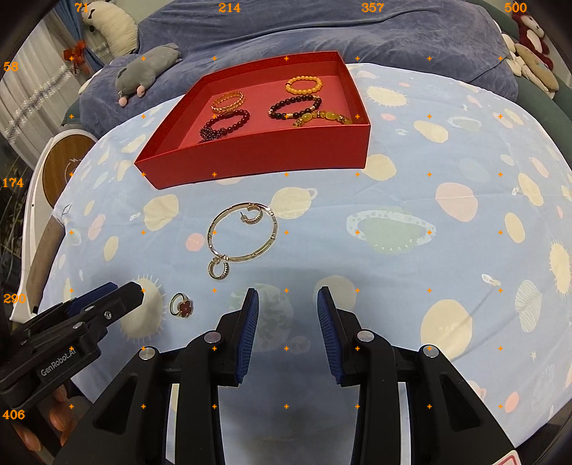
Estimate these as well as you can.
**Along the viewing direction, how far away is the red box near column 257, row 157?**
0.189m

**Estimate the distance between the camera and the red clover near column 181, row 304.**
0.163m

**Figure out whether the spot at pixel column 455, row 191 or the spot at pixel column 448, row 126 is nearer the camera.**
the spot at pixel column 455, row 191

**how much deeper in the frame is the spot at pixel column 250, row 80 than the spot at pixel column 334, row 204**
0.133m

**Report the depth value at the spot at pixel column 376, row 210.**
0.168m

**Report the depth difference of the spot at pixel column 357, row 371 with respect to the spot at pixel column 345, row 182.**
-0.122m

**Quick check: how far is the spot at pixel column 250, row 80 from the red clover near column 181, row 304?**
0.364m

